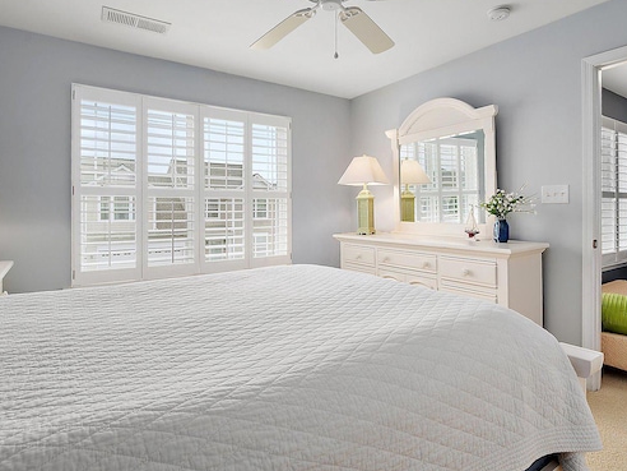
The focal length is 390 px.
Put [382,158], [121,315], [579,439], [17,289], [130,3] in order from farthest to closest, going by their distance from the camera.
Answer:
[382,158] → [17,289] → [130,3] → [121,315] → [579,439]

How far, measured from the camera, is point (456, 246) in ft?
8.95

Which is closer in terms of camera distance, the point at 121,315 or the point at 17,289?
the point at 121,315

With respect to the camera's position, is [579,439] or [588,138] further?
[588,138]

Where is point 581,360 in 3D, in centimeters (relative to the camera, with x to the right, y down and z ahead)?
(91, 42, 125)

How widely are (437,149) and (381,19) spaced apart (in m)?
1.28

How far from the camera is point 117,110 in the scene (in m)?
3.28

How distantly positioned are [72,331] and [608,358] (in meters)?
3.28

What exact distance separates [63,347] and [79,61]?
2.91 metres

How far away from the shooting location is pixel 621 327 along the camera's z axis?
8.78 feet

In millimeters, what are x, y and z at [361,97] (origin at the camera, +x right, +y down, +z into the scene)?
(563, -1593, 4449)

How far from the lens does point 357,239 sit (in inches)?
146

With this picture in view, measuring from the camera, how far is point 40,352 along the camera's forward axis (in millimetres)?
1019

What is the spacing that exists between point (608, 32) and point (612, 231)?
2.53 m

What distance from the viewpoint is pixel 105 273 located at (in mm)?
3248

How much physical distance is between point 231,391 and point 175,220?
117 inches

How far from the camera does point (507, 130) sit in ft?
9.81

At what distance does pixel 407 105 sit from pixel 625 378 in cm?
294

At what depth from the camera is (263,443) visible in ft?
2.30

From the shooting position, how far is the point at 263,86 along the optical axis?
13.0 feet

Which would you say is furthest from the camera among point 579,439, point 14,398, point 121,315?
point 121,315

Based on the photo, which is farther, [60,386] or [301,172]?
[301,172]

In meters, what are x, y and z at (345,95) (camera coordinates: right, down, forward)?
(0.38, -1.61, 4.43)
